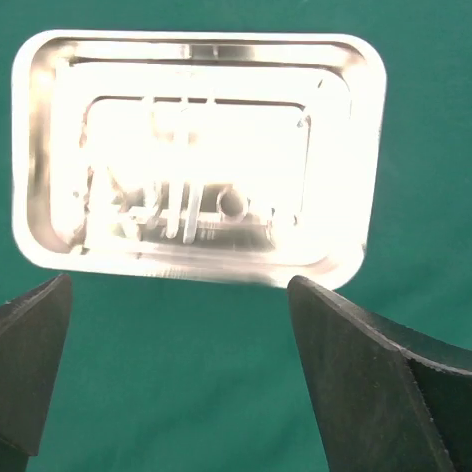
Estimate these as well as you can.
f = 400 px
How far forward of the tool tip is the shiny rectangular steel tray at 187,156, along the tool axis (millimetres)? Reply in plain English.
Measured along the approach axis, the fingertips are short of the shiny rectangular steel tray at 187,156 by 164 mm.
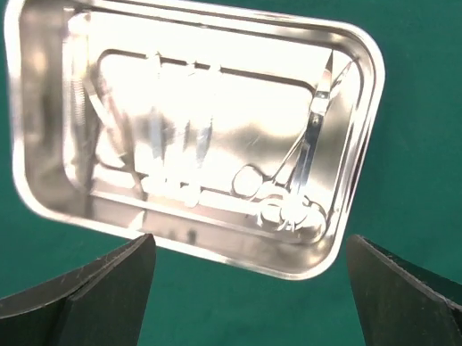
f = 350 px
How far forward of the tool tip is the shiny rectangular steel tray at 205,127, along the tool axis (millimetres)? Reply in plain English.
Measured along the approach axis, the fingertips are short of the shiny rectangular steel tray at 205,127 by 132 mm.
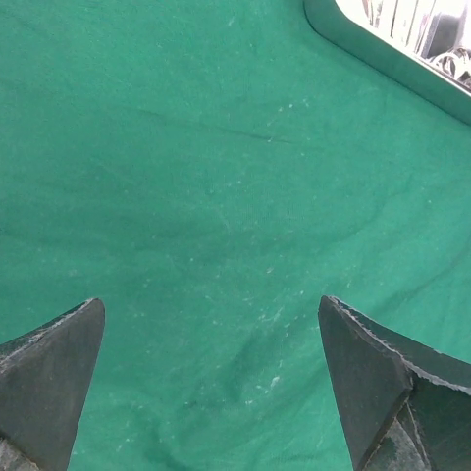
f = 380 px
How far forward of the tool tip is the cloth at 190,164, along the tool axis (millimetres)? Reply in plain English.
Measured along the approach axis, the fingertips are short of the cloth at 190,164 by 135 mm.
